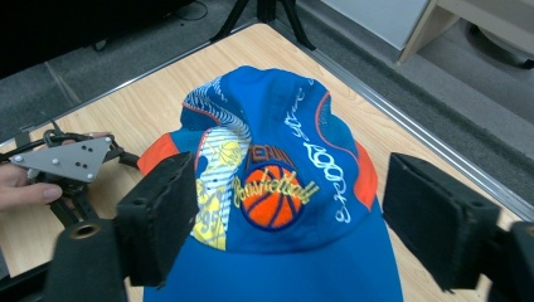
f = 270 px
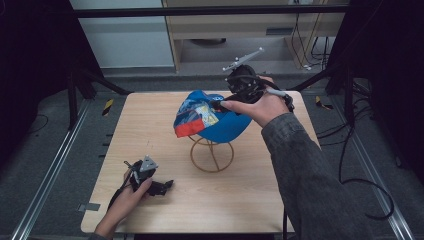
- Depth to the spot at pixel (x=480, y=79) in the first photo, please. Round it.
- Approx. 5 ft
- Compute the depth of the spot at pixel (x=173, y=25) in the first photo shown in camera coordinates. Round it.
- Approx. 5 ft
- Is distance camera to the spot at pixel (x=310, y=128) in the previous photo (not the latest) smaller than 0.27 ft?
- Nope
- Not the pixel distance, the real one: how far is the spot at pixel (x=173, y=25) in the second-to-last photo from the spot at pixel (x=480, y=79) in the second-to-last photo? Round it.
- Approx. 6 ft
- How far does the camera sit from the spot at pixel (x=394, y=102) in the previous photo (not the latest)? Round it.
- Approx. 4 ft
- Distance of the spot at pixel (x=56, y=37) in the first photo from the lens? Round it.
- Approx. 4 ft
